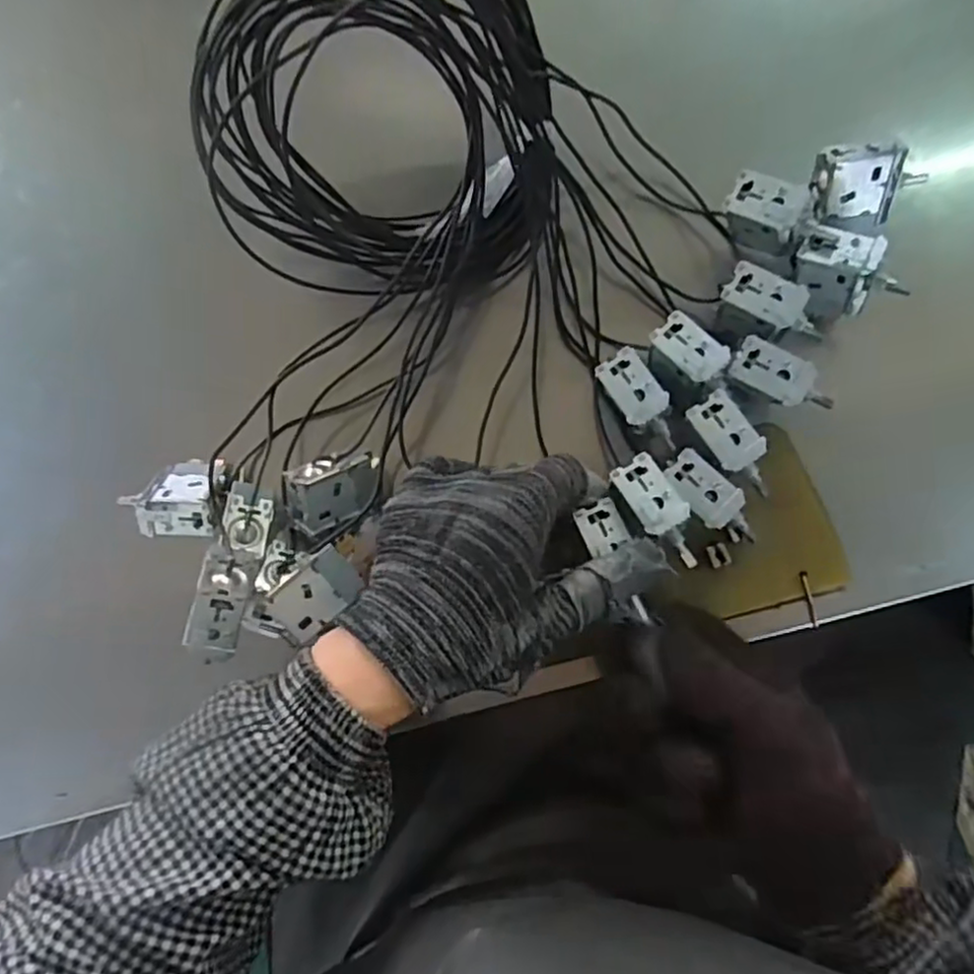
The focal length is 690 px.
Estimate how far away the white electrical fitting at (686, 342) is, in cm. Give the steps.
Edges: (659, 327), (721, 375)
Physical size ≈ 4.1 cm
Apparent size = sqrt((721 - 659)^2 + (375 - 327)^2) = 78 px
Depth = focal length * physical size / apparent size = 690 * 4.1 / 78 = 36.3 cm
